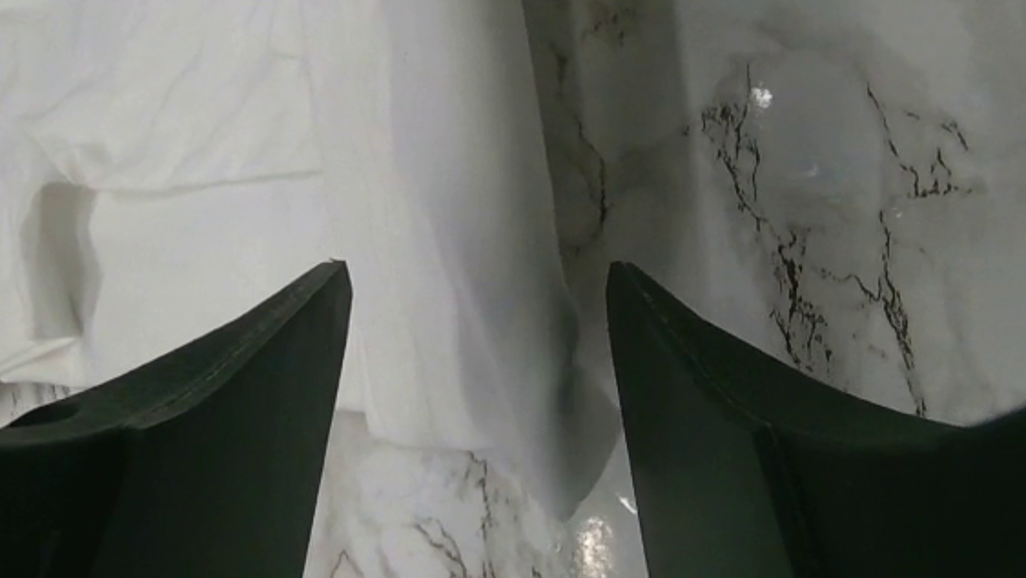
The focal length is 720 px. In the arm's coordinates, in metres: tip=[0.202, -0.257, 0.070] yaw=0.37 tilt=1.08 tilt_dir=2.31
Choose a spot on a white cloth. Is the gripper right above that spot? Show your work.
White cloth: at (237, 75)
Spot straight below the gripper: (594, 272)
Error right in the image ≈ -0.142 m
Error up in the image ≈ 0.072 m
Image right, in the arm's axes = (cos(yaw), sin(yaw)) = (cos(0.37), sin(0.37)) = (0.932, 0.362)
Image up, in the arm's axes = (-sin(yaw), cos(yaw)) = (-0.362, 0.932)
Move = error right * image right + error up * image up = -0.142 * (0.932, 0.362) + 0.072 * (-0.362, 0.932) = (-0.158, 0.016) m
Target = tip + move = (0.202, -0.257) + (-0.158, 0.016) = (0.044, -0.241) m
Length of the move = sqrt((-0.158)^2 + 0.016^2) = 0.159 m
Lined up (within 0.02 m)? 0.159 >= 0.02, so no
